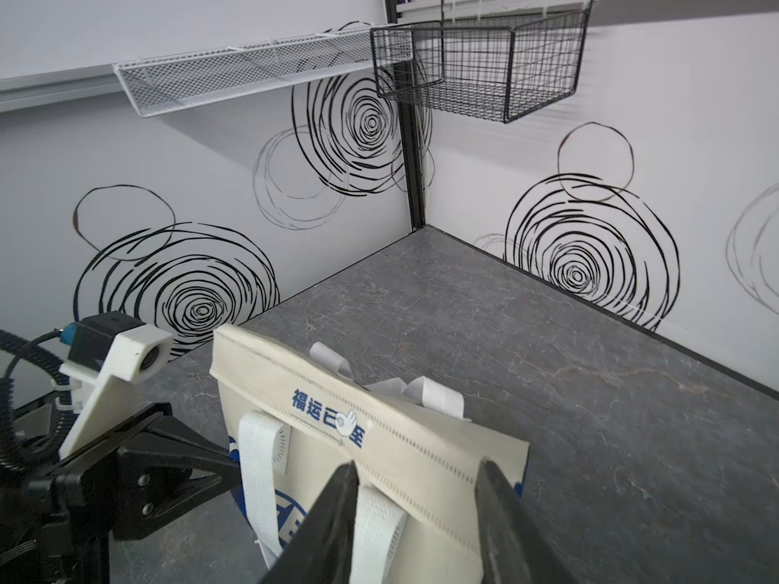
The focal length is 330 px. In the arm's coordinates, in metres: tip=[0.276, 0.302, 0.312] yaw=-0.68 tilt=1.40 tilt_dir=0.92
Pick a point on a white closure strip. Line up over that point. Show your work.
White closure strip: at (379, 514)
Spot straight below the gripper: (441, 573)
Offset right in the picture: about -0.026 m
Offset up in the picture: about 0.018 m
Picture right, in the arm's axes = (cos(yaw), sin(yaw)) = (cos(-0.68), sin(-0.68)) = (0.778, -0.629)
Picture up, in the arm's axes = (-sin(yaw), cos(yaw)) = (0.629, 0.778)
Move = offset right * picture right + offset up * picture up = -0.026 * (0.778, -0.629) + 0.018 * (0.629, 0.778) = (-0.009, 0.030) m
Target = tip + move = (0.276, 0.302) + (-0.009, 0.030) = (0.267, 0.332) m
Distance to move = sqrt((-0.009)^2 + 0.030^2) = 0.031 m
Lined up to begin with (within 0.02 m)? 0.031 >= 0.02, so no
